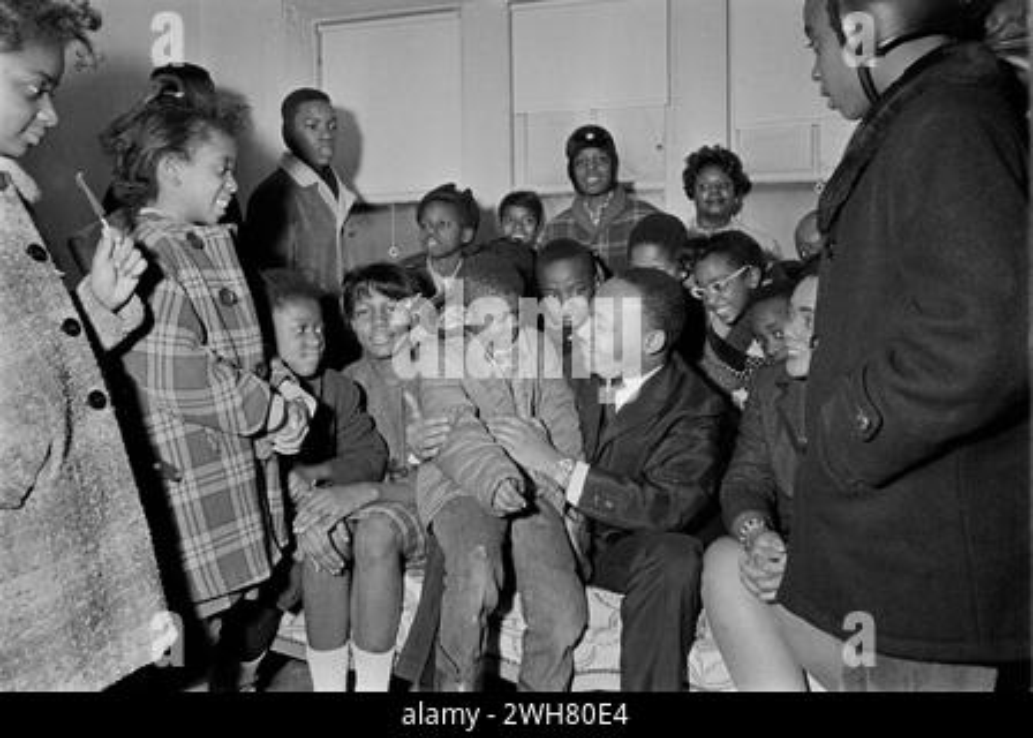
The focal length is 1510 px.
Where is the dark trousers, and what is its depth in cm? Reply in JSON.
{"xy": [653, 605], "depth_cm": 326.3}
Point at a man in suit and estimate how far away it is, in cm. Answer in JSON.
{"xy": [642, 473], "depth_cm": 342.4}
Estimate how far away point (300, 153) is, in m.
4.945
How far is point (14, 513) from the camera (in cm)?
269.5
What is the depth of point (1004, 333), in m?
2.361
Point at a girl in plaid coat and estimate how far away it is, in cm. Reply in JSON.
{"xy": [201, 365], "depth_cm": 311.7}
